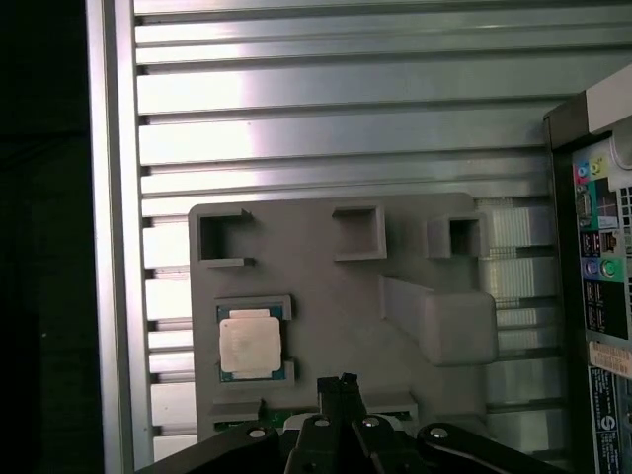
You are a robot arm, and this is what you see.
Operator: Not the pixel distance, the real one: how far is pixel <216, 390> from pixel <274, 333>, in mm? A rough figure will do.
Robot: About 64 millimetres
Operator: Not the pixel distance, the real one: how far is pixel <205, 455> from pixel <586, 275>, in mm? A rough figure will do.
Robot: About 295 millimetres
Operator: Not the pixel distance, the real one: how far is pixel <196, 430> from pixel <23, 100>, in mm? A rough figure will do.
Robot: About 1249 millimetres
Operator: whats closer to the camera pixel <274, 333> or pixel <90, 384>
Robot: Pixel <274, 333>
Operator: What's the distance from my viewpoint to pixel <205, 455>, in mm? A rough figure will do.
Robot: About 94 millimetres
Operator: Which one is closer to the lens, pixel <586, 275> or pixel <23, 100>, in this image?
Robot: Pixel <586, 275>
Operator: What's the distance to pixel <216, 390> from the camera position, in mm? A rough figure will do.
Robot: About 290 millimetres
